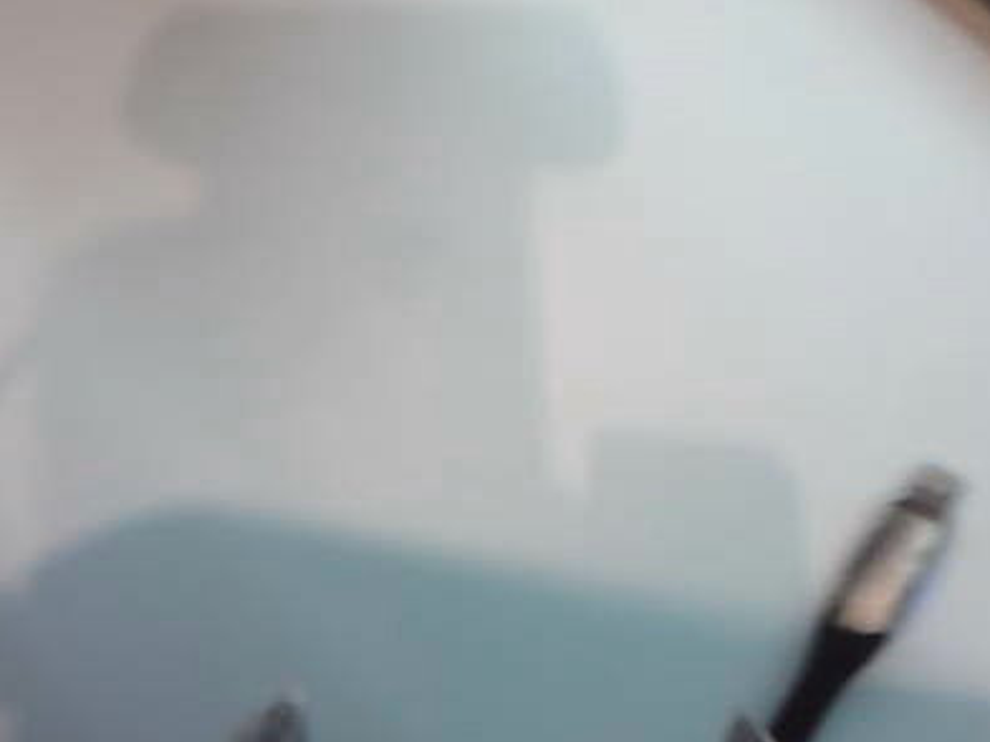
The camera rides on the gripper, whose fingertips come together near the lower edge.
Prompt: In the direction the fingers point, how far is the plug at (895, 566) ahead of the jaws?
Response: 6.3 cm

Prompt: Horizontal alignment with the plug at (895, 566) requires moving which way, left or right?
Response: Right

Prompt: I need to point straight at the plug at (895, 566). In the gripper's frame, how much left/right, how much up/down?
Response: Right: 4.9 cm, then down: 4.6 cm

